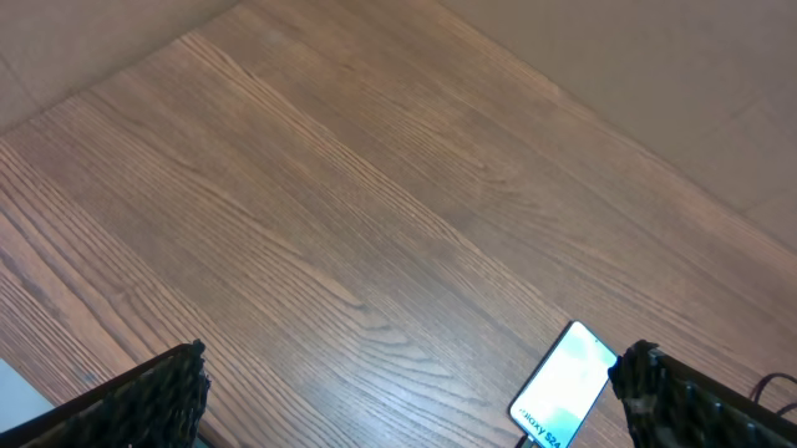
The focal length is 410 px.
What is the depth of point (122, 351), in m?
0.411
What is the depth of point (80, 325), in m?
0.413
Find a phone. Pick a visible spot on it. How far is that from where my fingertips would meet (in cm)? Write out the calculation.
Where the fingertips would meet: pixel (395, 367), depth ≈ 9.5 cm
Phone: pixel (557, 397), depth ≈ 48.4 cm
Forward = object depth − fingertip depth = 48.4 − 9.5 = 38.9 cm
Right of the fingertips ≈ 19.1 cm
Down from the fingertips ≈ 17.4 cm
Total distance = √(forward² + right² + down²) = √(38.9² + 19.1² + 17.4²) = 46.7 cm
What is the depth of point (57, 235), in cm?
44.3
